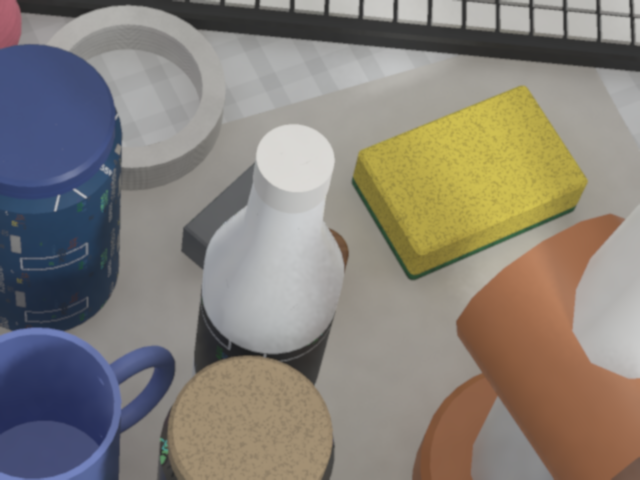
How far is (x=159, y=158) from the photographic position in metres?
0.92

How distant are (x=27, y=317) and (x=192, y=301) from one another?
88 mm

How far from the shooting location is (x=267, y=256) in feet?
2.39

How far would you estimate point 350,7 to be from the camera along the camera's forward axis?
98.7 cm

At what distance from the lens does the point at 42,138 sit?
772 millimetres

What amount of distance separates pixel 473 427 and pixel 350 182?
0.537 feet

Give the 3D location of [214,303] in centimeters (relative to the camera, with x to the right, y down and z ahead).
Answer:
(-4.5, 2.7, 76.5)

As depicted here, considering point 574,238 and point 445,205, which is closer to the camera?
point 574,238

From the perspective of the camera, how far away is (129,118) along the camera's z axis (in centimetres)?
95.8

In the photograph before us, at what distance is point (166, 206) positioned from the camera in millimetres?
936

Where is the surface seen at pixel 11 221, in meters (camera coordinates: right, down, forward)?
(-0.134, -0.008, 0.785)

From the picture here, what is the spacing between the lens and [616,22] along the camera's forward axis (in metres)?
1.00

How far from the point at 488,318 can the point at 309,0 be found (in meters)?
0.31

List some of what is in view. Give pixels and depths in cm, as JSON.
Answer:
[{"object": "mug", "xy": [69, 404], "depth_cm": 84.6}, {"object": "sponge", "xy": [467, 181], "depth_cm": 92.6}]

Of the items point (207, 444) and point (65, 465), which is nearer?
point (207, 444)

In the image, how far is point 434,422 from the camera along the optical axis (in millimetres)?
860

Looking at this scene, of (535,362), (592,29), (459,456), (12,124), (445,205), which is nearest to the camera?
(535,362)

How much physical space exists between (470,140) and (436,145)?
0.061ft
